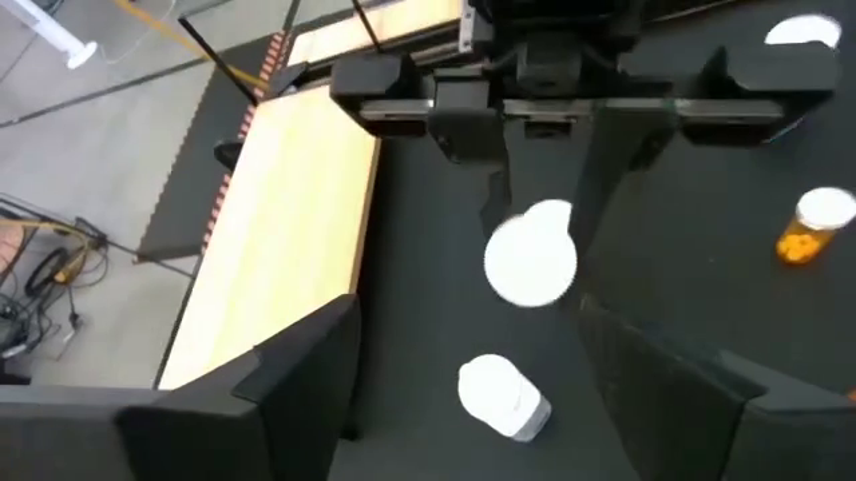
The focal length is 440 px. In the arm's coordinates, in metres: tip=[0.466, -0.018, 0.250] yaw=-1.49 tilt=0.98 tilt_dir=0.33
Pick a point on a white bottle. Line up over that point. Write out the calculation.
White bottle: pixel (503, 401)
Going straight down, the gripper lands at: (566, 455)
Error right in the image ≈ -0.026 m
Error up in the image ≈ 0.020 m
Image right, in the arm's axes = (cos(yaw), sin(yaw)) = (cos(-1.49), sin(-1.49)) = (0.081, -0.997)
Image up, in the arm's axes = (-sin(yaw), cos(yaw)) = (0.997, 0.081)
Move = error right × image right + error up × image up = -0.026 × (0.081, -0.997) + 0.020 × (0.997, 0.081) = (0.018, 0.028) m
New position = tip + move = (0.466, -0.018) + (0.018, 0.028) = (0.484, 0.010) m
Distance to move = √(0.018² + 0.028²) = 0.033 m
Already lined up (within 0.02 m)? 0.033 ≥ 0.02, so no
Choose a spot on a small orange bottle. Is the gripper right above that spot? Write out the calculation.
Small orange bottle: pixel (827, 202)
Going straight down, the gripper lands at: (566, 455)
Error right in the image ≈ 0.181 m
Error up in the image ≈ 0.122 m
Image right, in the arm's axes = (cos(yaw), sin(yaw)) = (cos(-1.49), sin(-1.49)) = (0.081, -0.997)
Image up, in the arm's axes = (-sin(yaw), cos(yaw)) = (0.997, 0.081)
Move = error right × image right + error up × image up = 0.181 × (0.081, -0.997) + 0.122 × (0.997, 0.081) = (0.136, -0.171) m
New position = tip + move = (0.466, -0.018) + (0.136, -0.171) = (0.602, -0.189) m
Distance to move = √(0.136² + (-0.171)²) = 0.218 m
Lined up (within 0.02 m)? 0.218 ≥ 0.02, so no
